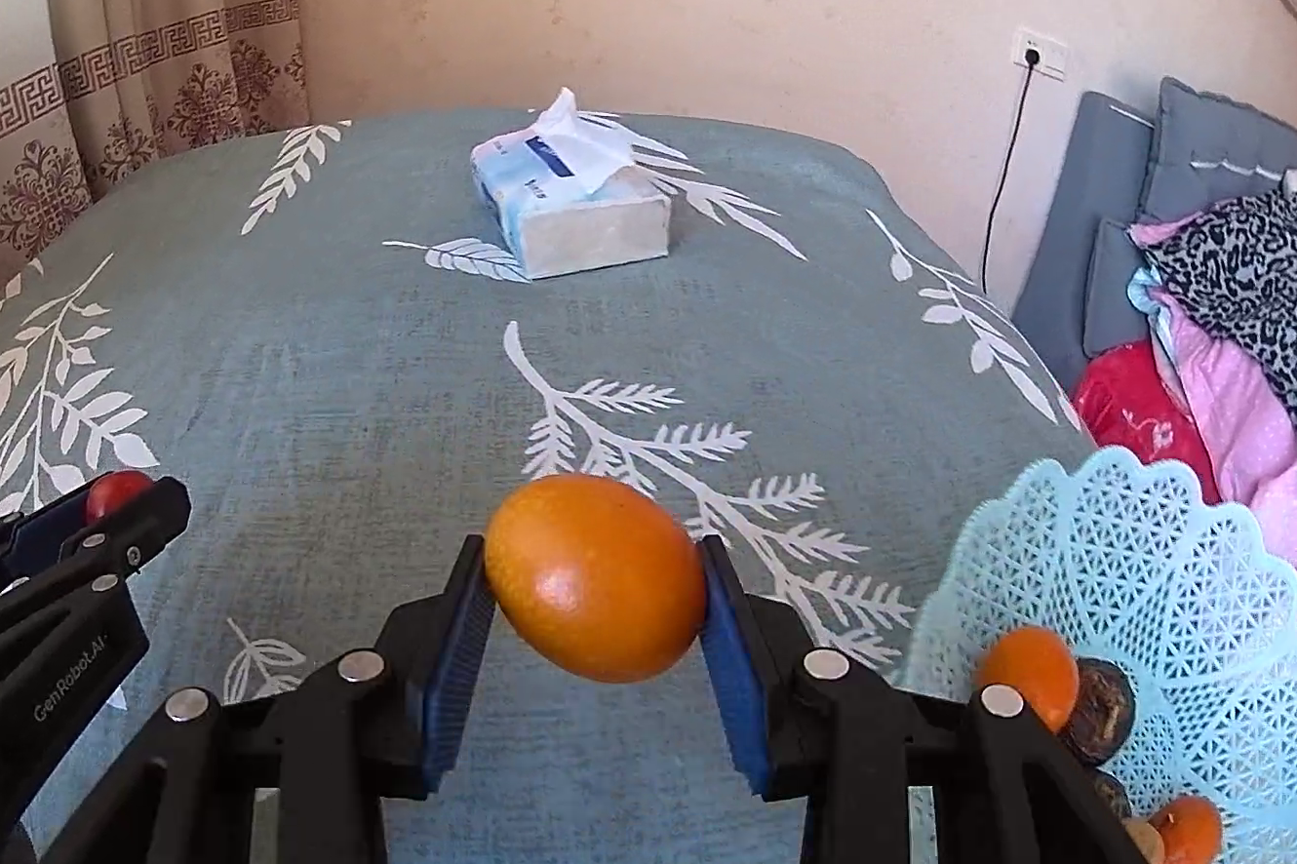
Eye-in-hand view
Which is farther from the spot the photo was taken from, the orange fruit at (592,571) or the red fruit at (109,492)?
The red fruit is deeper.
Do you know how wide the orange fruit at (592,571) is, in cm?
It measures about 4.3 centimetres.
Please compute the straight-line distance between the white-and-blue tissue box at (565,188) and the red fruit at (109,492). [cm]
Just about 27.1 centimetres.
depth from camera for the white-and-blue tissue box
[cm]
Roughly 32.3 centimetres.
